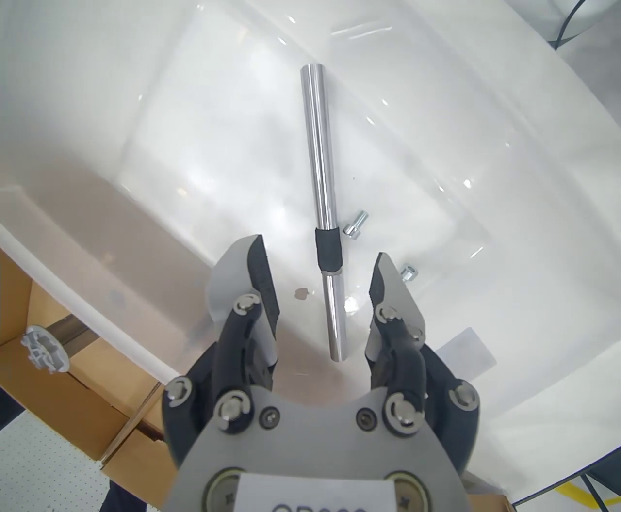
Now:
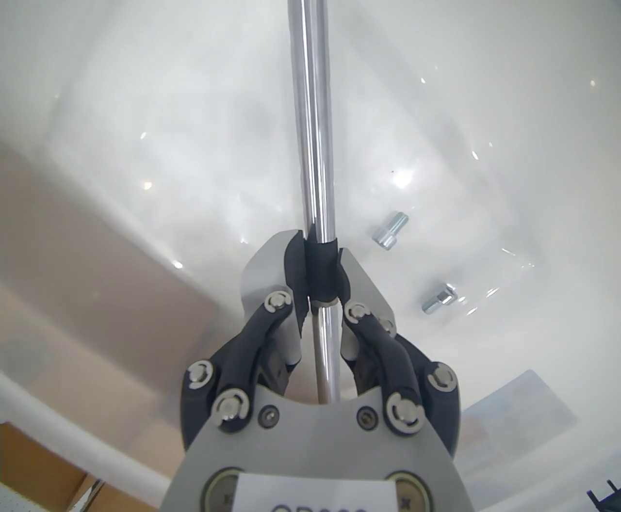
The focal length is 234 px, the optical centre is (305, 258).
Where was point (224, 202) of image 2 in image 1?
[238, 208]
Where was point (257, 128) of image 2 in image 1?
[258, 156]
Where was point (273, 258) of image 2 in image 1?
moved
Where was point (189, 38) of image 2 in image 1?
[211, 100]
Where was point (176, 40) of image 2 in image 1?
[202, 102]
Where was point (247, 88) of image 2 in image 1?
[249, 130]
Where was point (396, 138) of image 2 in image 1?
[355, 157]
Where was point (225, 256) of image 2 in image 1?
hidden
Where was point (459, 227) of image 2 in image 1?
[414, 221]
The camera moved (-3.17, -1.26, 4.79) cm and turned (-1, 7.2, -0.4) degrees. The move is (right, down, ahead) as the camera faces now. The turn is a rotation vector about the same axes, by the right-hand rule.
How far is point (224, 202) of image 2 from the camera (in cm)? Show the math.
In image 1: (238, 208)
Lens distortion: small
Without the rotation = (238, 208) rotated by (1, -7.2, 0.4) degrees = (205, 201)
Disparity in x = 205 − 224 = -19 px
Pixels from centre = 205 − 305 = -100 px
Depth = (focal length × move right − pixels from centre × move ahead) ÷ disparity = (234 × (-3.17) − (-100) × 4.79) ÷ (-19) = (-741.78 − (-479)) ÷ (-19) = -262.78 ÷ (-19) = 13.8 cm
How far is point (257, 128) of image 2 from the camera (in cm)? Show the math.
In image 1: (258, 156)
Lens distortion: small
Without the rotation = (258, 156) rotated by (1, -7.2, 0.4) degrees = (227, 147)
Disparity in x = 227 − 257 = -30 px
Pixels from centre = 227 − 305 = -78 px
Depth = (focal length × move right − pixels from centre × move ahead) ÷ disparity = (234 × (-3.17) − (-78) × 4.79) ÷ (-30) = (-741.78 − (-373.62)) ÷ (-30) = -368.16 ÷ (-30) = 12.3 cm
